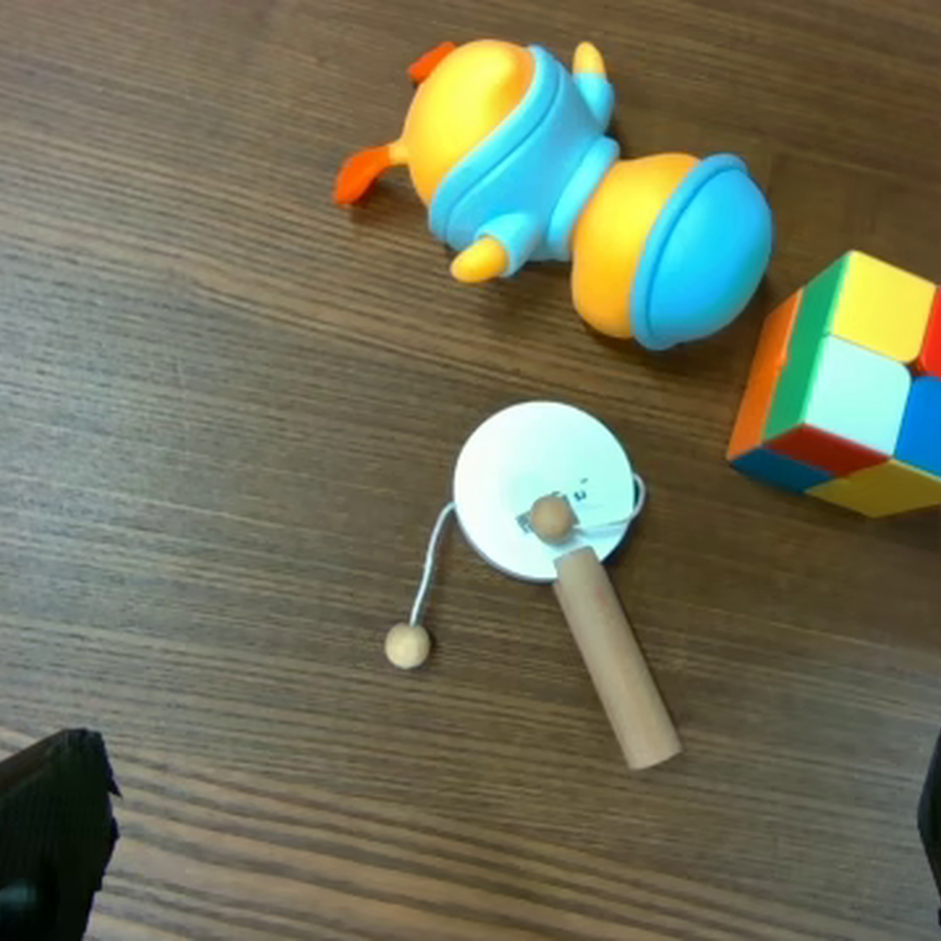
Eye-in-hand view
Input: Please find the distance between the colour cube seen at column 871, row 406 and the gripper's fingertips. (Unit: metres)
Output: Looks like 0.15 m.
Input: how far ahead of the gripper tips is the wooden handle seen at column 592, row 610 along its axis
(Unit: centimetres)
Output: Estimated 11 cm.
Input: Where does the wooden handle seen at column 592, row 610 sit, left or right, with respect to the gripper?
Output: My answer: right.
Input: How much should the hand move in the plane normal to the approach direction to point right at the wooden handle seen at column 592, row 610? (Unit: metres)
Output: It's 0.02 m right and 0.06 m down.
